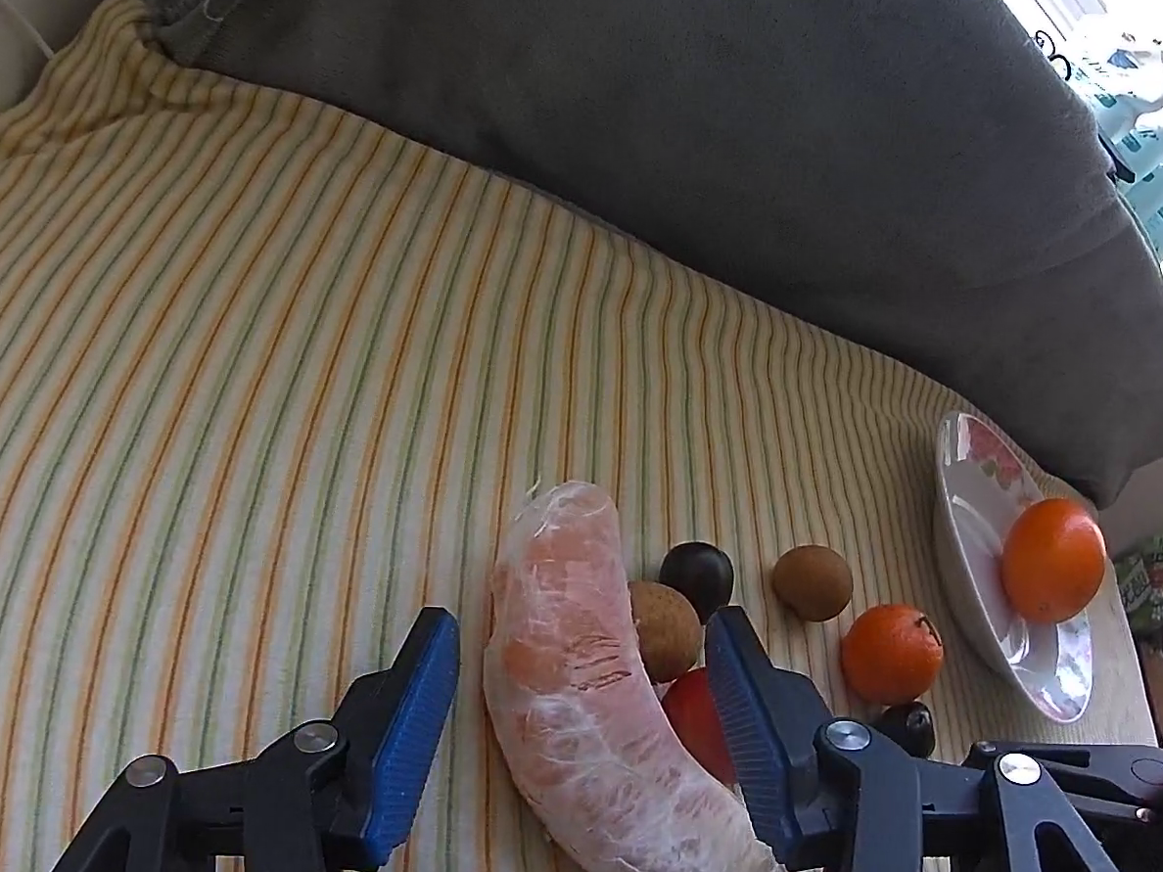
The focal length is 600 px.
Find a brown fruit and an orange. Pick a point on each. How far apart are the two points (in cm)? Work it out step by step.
Brown fruit: pixel (666, 632), depth ≈ 14.1 cm
Orange: pixel (1052, 559), depth ≈ 23.3 cm
Offset in the image plane ≈ 21.5 cm
Depth offset = 23.3 - 14.1 = 9.2 cm
Total distance = sqrt(offset in the image plane^2 + depth offset^2) = sqrt(21.5^2 + 9.2^2) = 23.4 cm
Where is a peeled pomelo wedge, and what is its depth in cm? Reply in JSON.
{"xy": [597, 696], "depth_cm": 12.2}
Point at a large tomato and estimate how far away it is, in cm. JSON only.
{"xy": [700, 725], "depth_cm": 13.4}
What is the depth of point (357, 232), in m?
0.18
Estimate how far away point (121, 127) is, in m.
0.14
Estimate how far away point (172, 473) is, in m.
0.12
